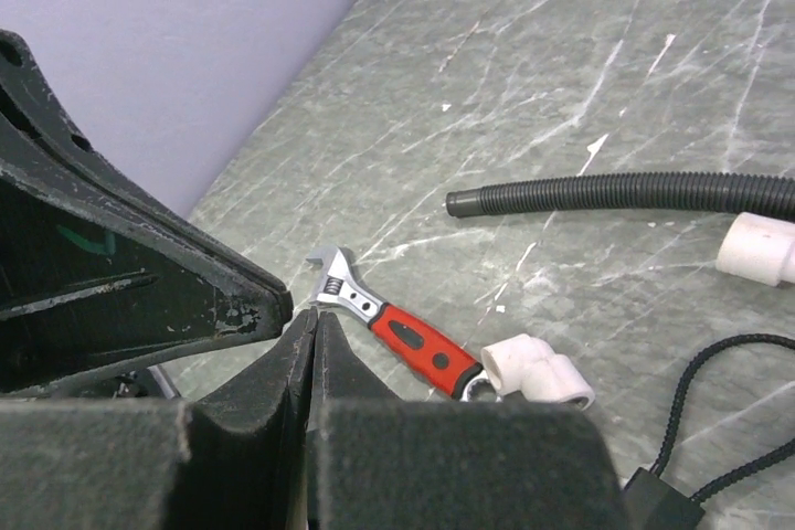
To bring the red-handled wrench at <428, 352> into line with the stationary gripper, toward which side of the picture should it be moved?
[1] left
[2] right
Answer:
1
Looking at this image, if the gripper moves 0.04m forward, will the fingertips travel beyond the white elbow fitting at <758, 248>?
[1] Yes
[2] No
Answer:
2
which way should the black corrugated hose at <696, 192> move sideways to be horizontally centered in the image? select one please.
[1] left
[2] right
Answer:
1
